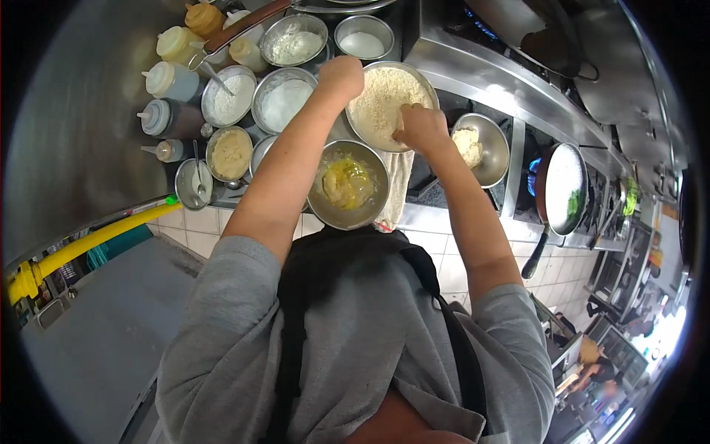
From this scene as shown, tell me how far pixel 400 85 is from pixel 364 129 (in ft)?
0.455

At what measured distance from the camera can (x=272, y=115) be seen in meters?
0.423

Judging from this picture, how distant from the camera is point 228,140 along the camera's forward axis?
0.434 meters

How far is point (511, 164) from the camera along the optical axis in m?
0.517

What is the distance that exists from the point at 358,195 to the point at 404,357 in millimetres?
367

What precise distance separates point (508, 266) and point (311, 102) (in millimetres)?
382

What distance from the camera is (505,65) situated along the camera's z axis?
1.017 feet

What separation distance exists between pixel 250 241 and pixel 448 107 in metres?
0.525

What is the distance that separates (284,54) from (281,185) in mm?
351

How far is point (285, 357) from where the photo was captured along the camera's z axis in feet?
0.513

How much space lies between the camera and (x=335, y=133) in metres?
0.465

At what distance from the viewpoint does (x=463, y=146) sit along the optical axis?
1.573 ft

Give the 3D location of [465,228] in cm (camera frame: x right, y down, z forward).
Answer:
(17.8, 1.1, 32.2)

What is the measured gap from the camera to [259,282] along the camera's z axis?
0.198 meters

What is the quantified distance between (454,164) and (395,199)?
0.213 meters

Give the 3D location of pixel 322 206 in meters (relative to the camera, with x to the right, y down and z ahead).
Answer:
(-0.058, -0.030, 0.468)

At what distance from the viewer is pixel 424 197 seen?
530 mm

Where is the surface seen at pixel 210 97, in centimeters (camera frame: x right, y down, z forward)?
(-31.0, -27.4, 38.0)
